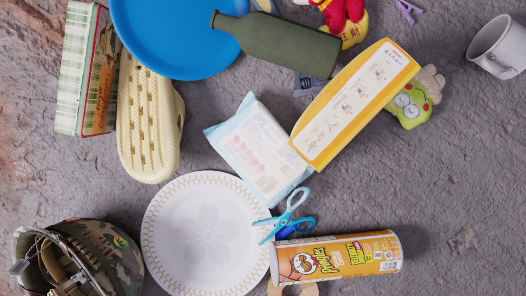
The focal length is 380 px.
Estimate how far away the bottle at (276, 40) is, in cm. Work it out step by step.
Edge pixels: (210, 17), (337, 61)
Actual span parallel to the image plane ≈ 21.2 cm
Span in pixels = sqrt((337 - 210)^2 + (61 - 17)^2) = 134 px
Depth = focal length * actual span / span in pixels = 380 * 21.2 / 134 = 60.1 cm
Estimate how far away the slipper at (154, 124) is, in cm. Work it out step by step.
Edge pixels: (123, 48), (159, 183)
Actual span parallel to the image plane ≈ 23.6 cm
Span in pixels = sqrt((159 - 123)^2 + (183 - 48)^2) = 140 px
Depth = focal length * actual span / span in pixels = 380 * 23.6 / 140 = 64.1 cm
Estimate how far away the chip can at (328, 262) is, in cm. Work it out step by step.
Edge pixels: (269, 264), (402, 248)
Actual span parallel to the image plane ≈ 22.9 cm
Span in pixels = sqrt((402 - 269)^2 + (264 - 248)^2) = 134 px
Depth = focal length * actual span / span in pixels = 380 * 22.9 / 134 = 64.9 cm
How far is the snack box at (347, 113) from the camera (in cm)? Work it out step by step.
Edge pixels: (402, 48), (298, 154)
Actual span parallel to the image plane ≈ 22.5 cm
Span in pixels = sqrt((402 - 298)^2 + (154 - 48)^2) = 148 px
Depth = focal length * actual span / span in pixels = 380 * 22.5 / 148 = 57.8 cm
